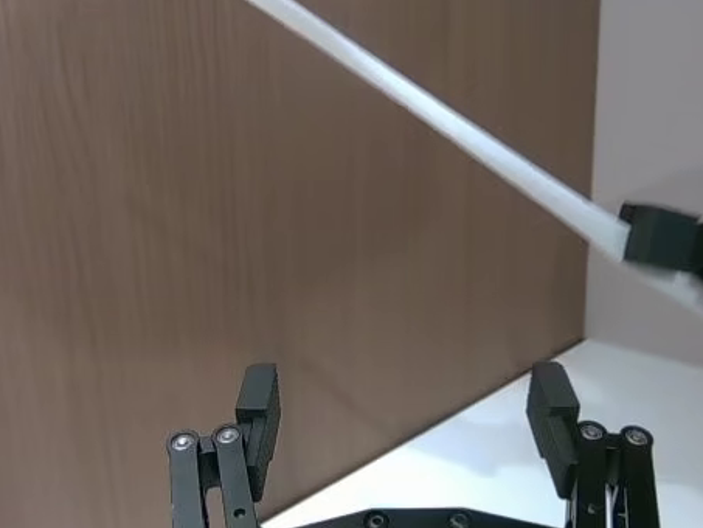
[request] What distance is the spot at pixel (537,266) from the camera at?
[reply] approximately 30 in
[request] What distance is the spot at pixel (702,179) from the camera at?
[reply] approximately 28 in
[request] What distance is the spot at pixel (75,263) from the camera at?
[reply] approximately 15 in
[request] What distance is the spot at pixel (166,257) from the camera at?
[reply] approximately 16 in
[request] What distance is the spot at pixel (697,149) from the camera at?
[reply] approximately 28 in
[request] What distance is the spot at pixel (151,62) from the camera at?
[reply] approximately 15 in
